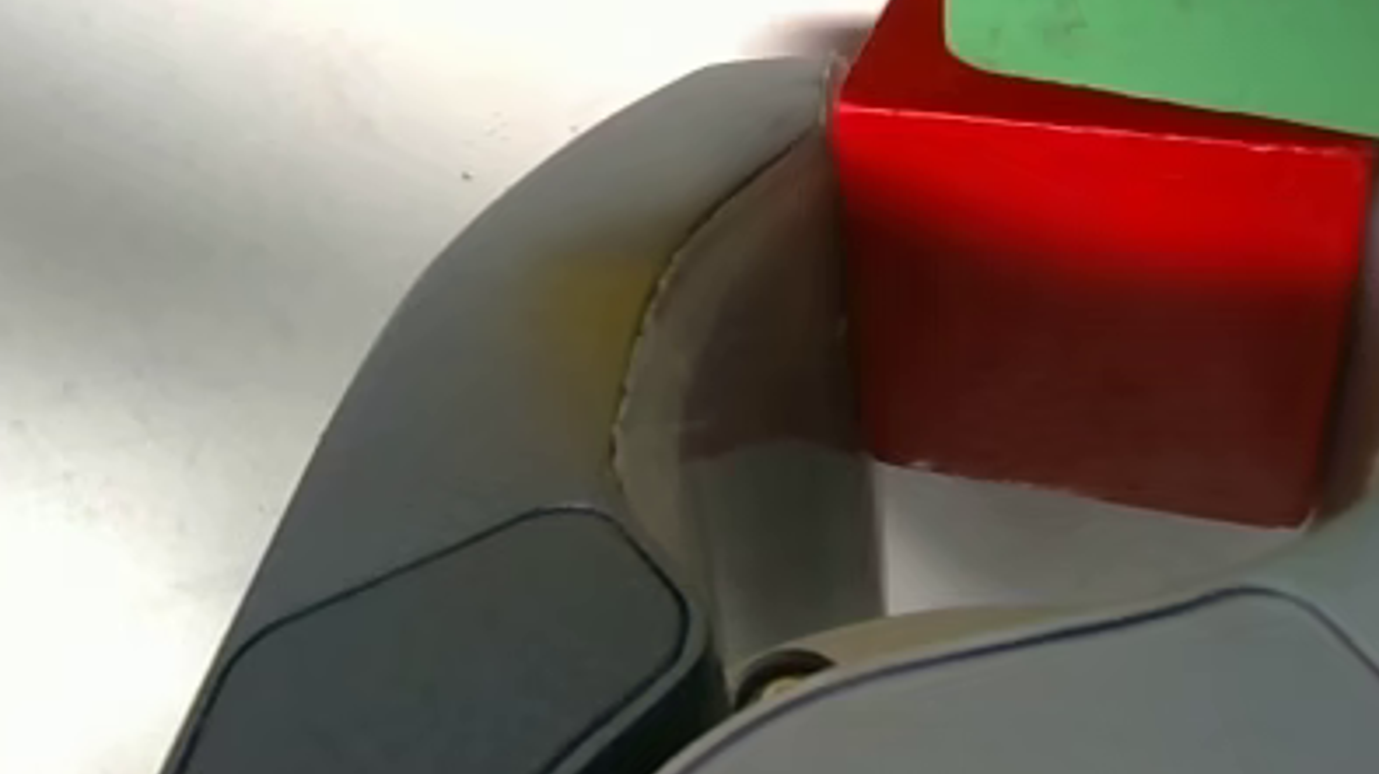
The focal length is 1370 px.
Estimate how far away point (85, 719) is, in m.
0.331
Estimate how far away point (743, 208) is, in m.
0.100
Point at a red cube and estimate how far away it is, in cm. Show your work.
Pixel: (1100, 285)
Edges: (841, 182), (1354, 274)
Apparent size = √((1354 − 841)² + (274 − 182)²) = 521 px
True size ≈ 3.9 cm
Depth = focal length × true size ÷ apparent size = 1370 × 3.9 ÷ 521 = 10.3 cm
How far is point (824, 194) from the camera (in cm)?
10.8
